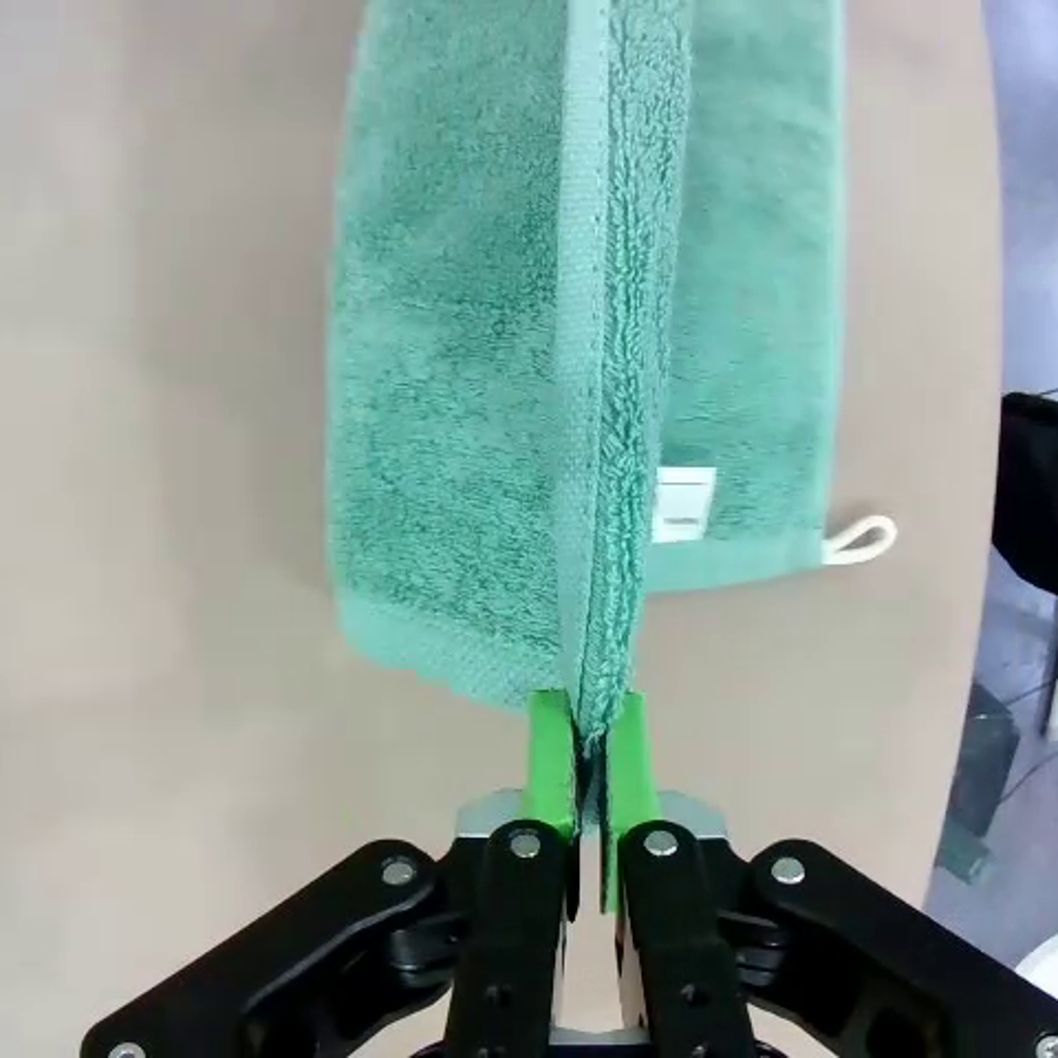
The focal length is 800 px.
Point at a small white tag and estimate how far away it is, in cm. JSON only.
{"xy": [684, 501], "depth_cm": 27.9}
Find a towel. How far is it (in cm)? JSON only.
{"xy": [580, 333], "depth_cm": 12.7}
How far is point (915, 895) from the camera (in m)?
0.386
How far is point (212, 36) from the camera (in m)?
0.199
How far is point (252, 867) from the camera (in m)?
0.276
